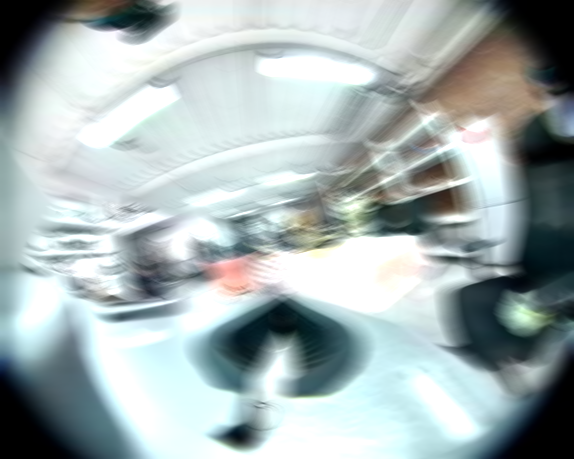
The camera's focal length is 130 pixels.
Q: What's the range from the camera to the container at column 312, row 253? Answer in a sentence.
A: The container at column 312, row 253 sits about 80 centimetres away.
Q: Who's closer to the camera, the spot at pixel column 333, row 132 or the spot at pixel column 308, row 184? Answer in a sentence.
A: The spot at pixel column 333, row 132 is nearer.
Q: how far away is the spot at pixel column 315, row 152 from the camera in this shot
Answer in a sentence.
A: The camera is 306 centimetres from the spot at pixel column 315, row 152.
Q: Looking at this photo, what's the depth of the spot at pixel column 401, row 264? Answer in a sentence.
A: The camera is 50 centimetres from the spot at pixel column 401, row 264.
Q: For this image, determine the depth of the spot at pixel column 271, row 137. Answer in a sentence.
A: Its depth is about 244 centimetres.
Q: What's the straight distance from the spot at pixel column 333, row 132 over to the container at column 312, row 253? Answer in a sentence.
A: It comes to 307 centimetres.
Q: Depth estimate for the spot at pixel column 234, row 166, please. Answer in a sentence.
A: That's 309 centimetres.
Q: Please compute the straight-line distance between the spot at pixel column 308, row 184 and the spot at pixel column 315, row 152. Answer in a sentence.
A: I'd say 262 centimetres.
